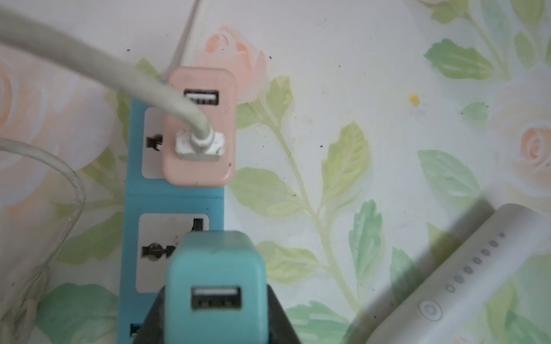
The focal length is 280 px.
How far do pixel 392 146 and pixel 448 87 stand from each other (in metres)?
0.062

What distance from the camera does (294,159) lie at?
18.7cm

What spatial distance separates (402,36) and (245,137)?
0.136m

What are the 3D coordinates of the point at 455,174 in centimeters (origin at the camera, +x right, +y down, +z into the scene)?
(11.8, 0.0, 22.1)

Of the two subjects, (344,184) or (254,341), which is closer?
(254,341)

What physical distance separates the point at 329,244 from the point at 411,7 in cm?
17.2

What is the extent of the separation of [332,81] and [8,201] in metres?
0.211

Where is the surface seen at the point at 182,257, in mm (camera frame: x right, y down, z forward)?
(-24, 20, 71)

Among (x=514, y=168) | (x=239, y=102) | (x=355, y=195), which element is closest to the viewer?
(x=239, y=102)

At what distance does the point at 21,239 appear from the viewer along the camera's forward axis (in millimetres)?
135

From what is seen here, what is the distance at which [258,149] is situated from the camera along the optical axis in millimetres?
180

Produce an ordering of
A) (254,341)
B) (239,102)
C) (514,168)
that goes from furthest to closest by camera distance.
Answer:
(514,168) → (239,102) → (254,341)

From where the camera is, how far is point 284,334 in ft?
0.258

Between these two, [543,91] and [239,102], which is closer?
[239,102]

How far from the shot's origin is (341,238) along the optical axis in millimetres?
193

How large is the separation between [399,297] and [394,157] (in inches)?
3.24

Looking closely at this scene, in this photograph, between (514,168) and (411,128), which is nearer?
(411,128)

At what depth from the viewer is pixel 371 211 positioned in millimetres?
200

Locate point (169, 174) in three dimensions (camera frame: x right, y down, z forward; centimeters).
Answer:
(-3.6, 0.1, 9.1)

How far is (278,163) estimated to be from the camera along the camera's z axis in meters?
0.183

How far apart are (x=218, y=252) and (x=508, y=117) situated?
0.249 m

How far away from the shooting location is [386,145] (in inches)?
8.16

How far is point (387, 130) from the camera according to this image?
20.8 centimetres
